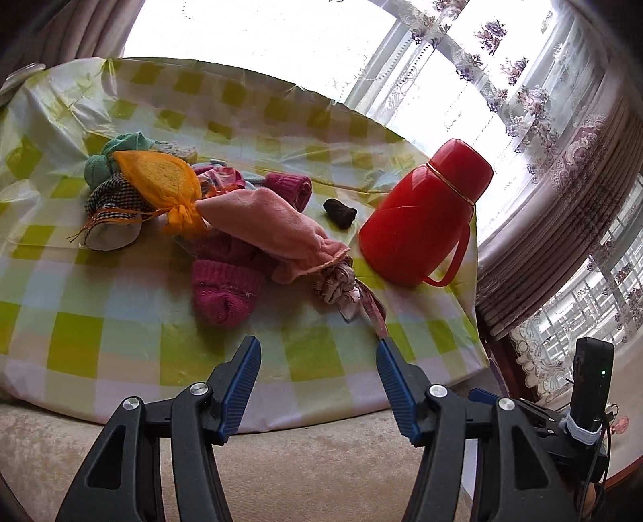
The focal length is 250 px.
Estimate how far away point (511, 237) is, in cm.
97.0
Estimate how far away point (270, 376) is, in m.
0.198
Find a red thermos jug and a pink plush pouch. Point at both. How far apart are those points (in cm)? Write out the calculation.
Red thermos jug: at (422, 218), depth ≈ 29.8 cm
Pink plush pouch: at (257, 216), depth ≈ 19.7 cm
Difference in the image plane ≈ 19.0 cm
Depth difference = 29.8 − 19.7 = 10.1 cm
Straight-line distance = √(difference in the image plane² + depth difference²) = √(19.0² + 10.1²) = 21.5 cm
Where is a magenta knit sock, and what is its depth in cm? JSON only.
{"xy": [226, 290], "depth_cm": 19.4}
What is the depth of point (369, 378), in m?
0.239
